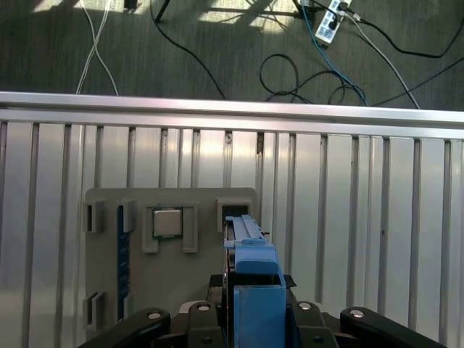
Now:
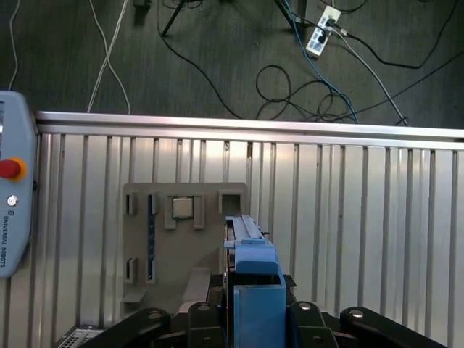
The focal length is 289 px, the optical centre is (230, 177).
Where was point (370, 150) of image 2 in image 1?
[424, 143]
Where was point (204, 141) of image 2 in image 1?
[198, 130]
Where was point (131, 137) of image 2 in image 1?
[98, 125]
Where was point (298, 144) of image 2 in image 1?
[326, 135]
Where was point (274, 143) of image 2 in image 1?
[293, 134]
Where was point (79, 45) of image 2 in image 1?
[63, 31]
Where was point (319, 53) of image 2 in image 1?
[329, 40]
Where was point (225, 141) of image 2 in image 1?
[227, 131]
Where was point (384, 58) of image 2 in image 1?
[401, 46]
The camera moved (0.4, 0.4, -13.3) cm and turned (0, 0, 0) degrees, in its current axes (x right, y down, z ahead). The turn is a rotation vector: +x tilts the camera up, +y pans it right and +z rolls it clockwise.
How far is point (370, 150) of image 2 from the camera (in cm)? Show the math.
Match in image 1: (424, 143)
Lens distortion: small
Without the rotation = (424, 143) rotated by (0, 0, 0) degrees = (424, 143)
Disparity in x = 424 - 370 = 54 px
Pixels from centre = 424 - 230 = 194 px
Depth = (focal length × move right - pixels from centre × move ahead) / disparity = (289 × 0.4 - 194 × (-13.3)) / 54 = (115.6 - (-2580.2)) / 54 = 2695.8 / 54 = 49.9 cm
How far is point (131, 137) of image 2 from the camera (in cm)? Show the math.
Match in image 1: (98, 125)
Lens distortion: small
Without the rotation = (98, 125) rotated by (0, 0, 0) degrees = (98, 125)
Disparity in x = 98 - 131 = -33 px
Pixels from centre = 98 - 230 = -132 px
Depth = (focal length × move right - pixels from centre × move ahead) / disparity = (289 × 0.4 - (-132) × (-13.3)) / (-33) = (115.6 - 1755.6) / (-33) = -1640 / (-33) = 49.7 cm
